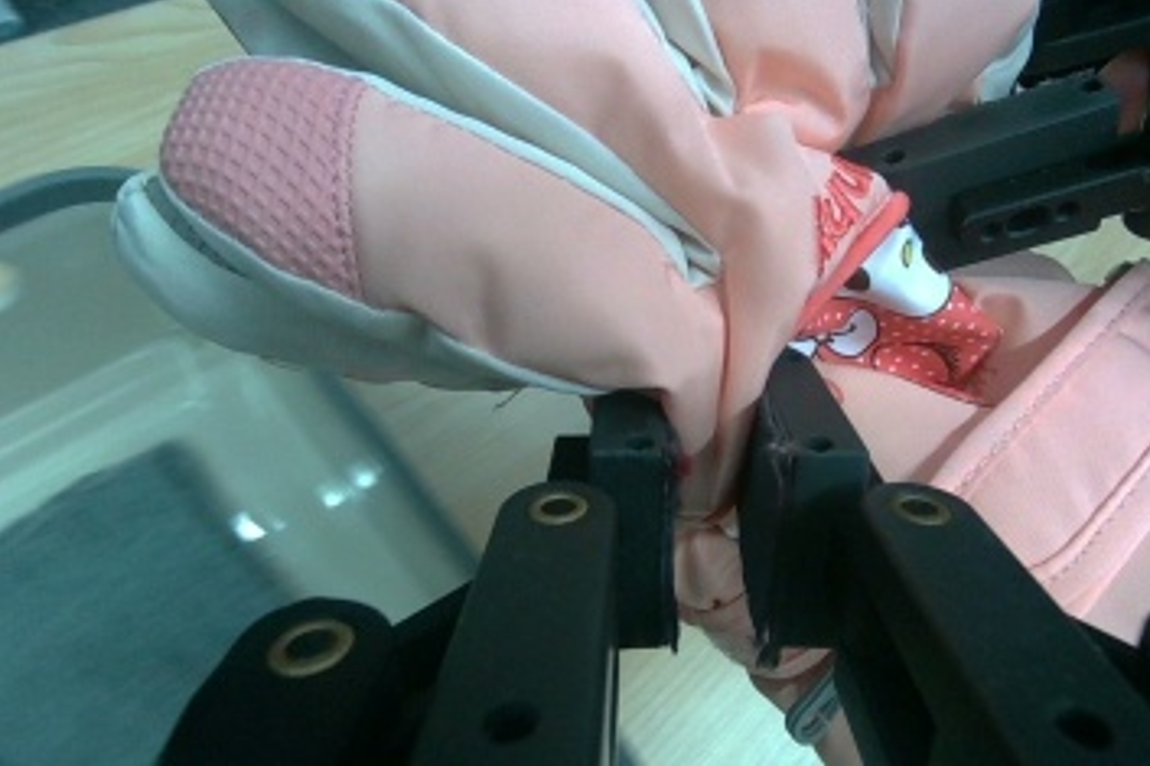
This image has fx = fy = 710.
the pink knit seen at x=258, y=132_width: 1.8 cm
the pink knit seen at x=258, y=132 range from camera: 6.7 cm
